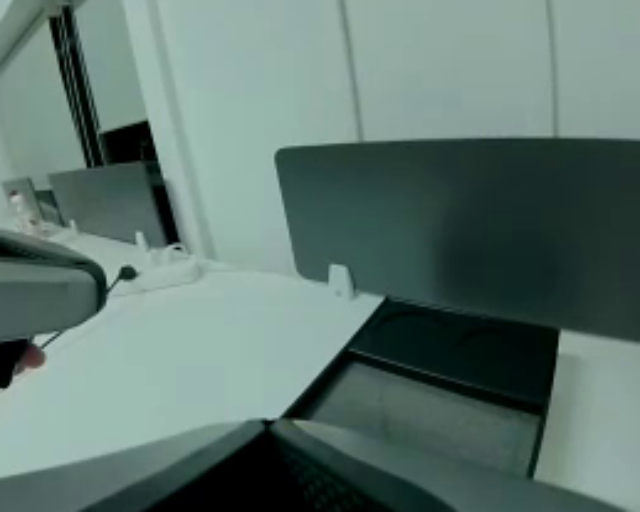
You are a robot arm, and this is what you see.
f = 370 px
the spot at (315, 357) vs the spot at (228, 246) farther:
The spot at (228, 246).
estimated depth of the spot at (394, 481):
7.6 centimetres.
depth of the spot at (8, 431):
38.7 centimetres.
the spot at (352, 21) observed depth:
54.1 centimetres.
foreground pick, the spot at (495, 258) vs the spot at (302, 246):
The spot at (495, 258).
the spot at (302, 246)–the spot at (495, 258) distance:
30.9 centimetres.
